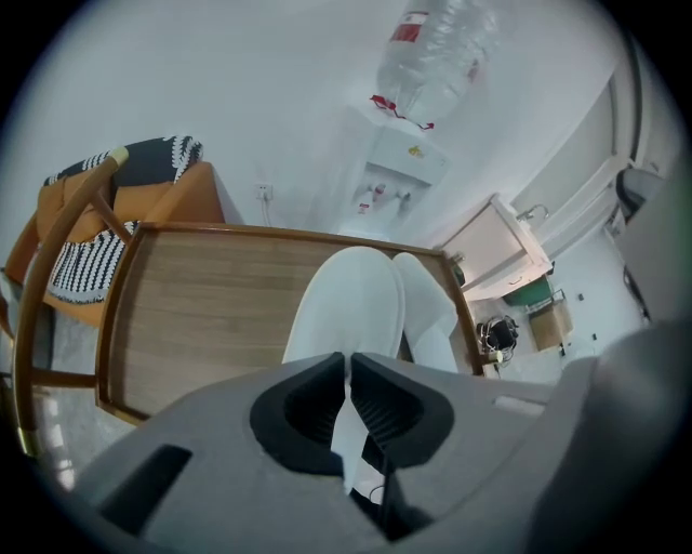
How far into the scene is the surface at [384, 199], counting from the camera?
51.8 cm

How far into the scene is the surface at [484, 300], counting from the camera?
146.4 cm

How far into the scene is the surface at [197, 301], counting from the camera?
17.5 cm

